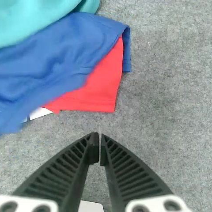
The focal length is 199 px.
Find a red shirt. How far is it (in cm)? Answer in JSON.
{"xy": [99, 86], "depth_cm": 24.6}
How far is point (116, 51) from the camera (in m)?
0.243
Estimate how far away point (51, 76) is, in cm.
24.2
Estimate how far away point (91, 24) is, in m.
0.238
